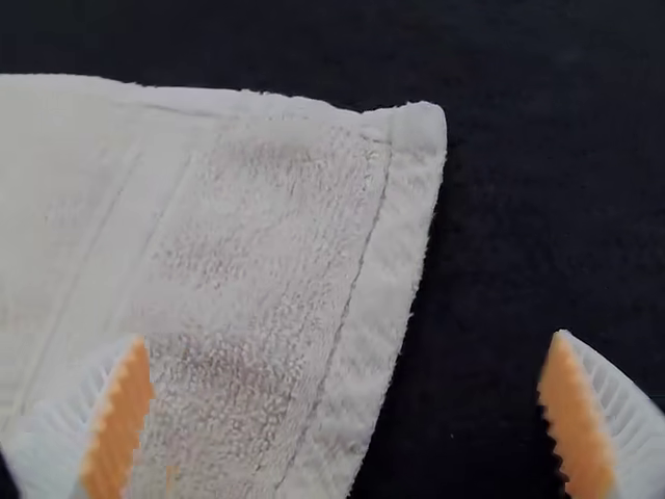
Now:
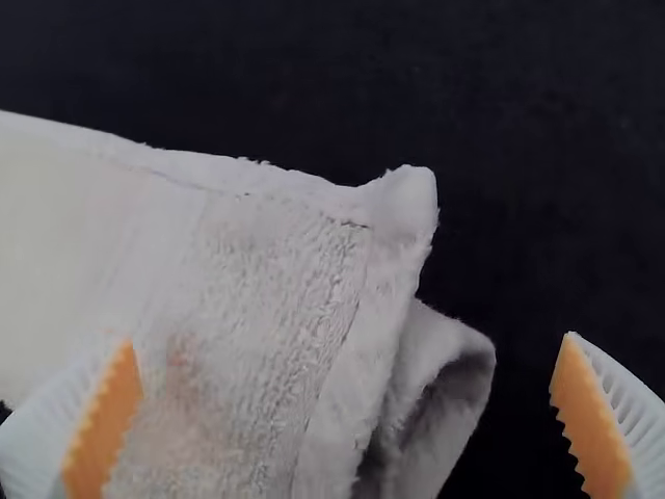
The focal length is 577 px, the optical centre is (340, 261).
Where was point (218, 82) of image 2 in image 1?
out of view
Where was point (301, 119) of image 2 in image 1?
out of view
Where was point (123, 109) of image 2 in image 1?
out of view
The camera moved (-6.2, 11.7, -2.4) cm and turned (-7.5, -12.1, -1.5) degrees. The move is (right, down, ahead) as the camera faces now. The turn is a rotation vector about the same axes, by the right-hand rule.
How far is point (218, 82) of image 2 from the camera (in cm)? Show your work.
Same point in image 1: out of view, so can't triangulate
Estimated depth ≈ 18.6 cm
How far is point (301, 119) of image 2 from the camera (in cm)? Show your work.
Same point in image 1: out of view, so can't triangulate
Estimated depth ≈ 16.8 cm
